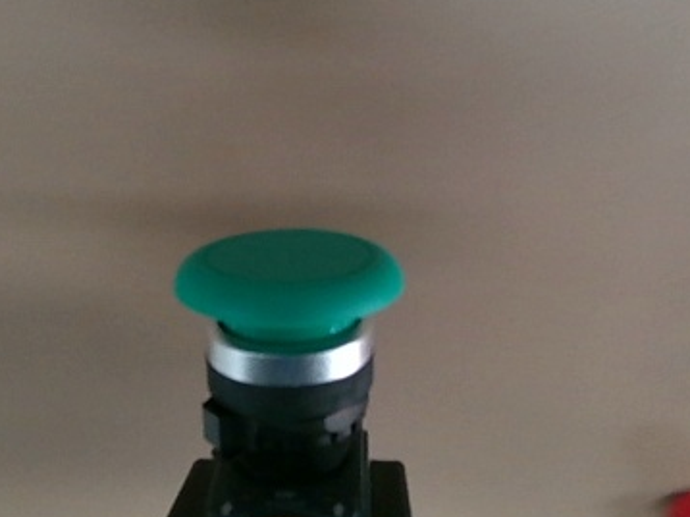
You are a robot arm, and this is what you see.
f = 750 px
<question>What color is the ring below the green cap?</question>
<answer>Silver</answer>
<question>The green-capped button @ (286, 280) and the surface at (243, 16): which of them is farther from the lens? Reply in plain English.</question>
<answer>Depth comparison of the green-capped button @ (286, 280) and the surface at (243, 16): the farther is the surface at (243, 16).</answer>
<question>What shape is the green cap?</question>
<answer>Round, like a mushroom top</answer>
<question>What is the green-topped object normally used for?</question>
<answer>Pressing to operate a machine</answer>
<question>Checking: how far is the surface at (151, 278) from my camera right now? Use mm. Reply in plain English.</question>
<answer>From where the picture was taken, the surface at (151, 278) is about 321mm away.</answer>
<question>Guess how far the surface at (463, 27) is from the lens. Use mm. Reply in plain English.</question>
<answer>Seen from the camera, the surface at (463, 27) lies at a depth of 278mm.</answer>
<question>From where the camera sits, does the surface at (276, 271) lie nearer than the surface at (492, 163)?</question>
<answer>Yes</answer>
